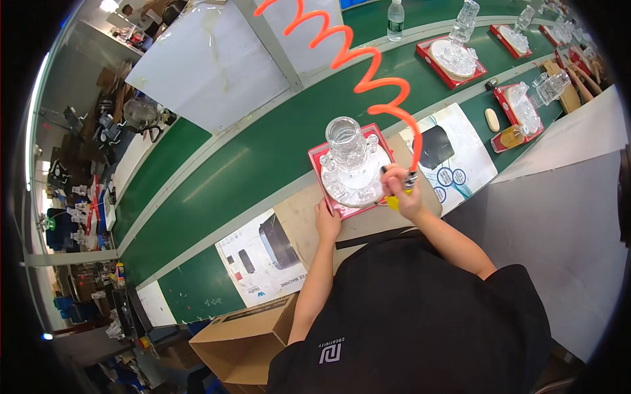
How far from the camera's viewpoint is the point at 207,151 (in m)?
0.78

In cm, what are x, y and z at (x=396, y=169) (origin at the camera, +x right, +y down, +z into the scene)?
(14.2, -5.0, 37.2)

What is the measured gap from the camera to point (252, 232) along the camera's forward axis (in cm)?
69.6

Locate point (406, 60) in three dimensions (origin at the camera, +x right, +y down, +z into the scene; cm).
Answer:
(34.5, -56.1, 65.4)

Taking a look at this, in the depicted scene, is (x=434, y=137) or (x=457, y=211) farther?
(x=457, y=211)

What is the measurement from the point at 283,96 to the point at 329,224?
517 mm

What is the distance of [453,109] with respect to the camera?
0.57m

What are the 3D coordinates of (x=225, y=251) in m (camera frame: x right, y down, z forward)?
(-0.390, 0.226, 0.723)

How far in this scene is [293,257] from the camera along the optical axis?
664 mm

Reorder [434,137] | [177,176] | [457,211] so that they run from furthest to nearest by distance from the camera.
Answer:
1. [457,211]
2. [177,176]
3. [434,137]

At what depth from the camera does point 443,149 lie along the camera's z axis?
57.7 cm

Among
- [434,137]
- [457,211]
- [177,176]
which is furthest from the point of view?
[457,211]

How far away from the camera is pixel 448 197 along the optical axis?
0.57m

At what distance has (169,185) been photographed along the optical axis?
0.82 metres

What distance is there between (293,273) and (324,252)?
0.752 ft

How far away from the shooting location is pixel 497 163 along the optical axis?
522 millimetres

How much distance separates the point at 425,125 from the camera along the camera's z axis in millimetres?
593

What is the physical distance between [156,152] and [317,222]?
0.96 metres

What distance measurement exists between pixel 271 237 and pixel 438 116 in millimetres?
728

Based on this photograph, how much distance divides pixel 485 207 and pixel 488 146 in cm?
23.9

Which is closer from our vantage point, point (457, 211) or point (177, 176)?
point (177, 176)

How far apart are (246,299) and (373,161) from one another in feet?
2.29
